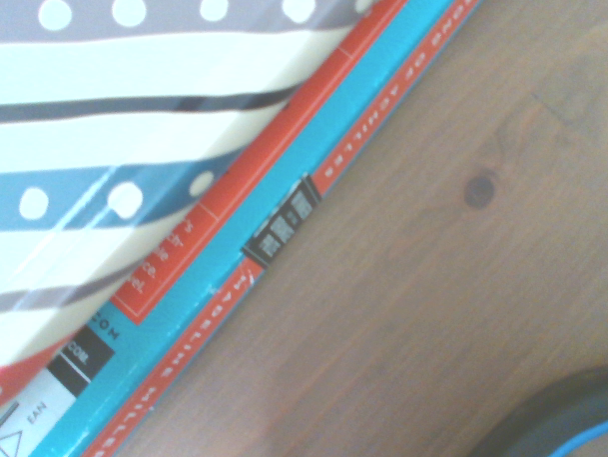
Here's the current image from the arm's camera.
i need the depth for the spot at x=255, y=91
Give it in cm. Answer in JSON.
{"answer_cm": 9.9}

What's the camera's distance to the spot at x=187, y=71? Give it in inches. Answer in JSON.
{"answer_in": 3.8}

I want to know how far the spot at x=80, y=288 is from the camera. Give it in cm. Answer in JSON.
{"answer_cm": 9.8}

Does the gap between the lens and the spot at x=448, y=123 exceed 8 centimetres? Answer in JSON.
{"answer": true}

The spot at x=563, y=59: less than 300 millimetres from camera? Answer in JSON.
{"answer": true}

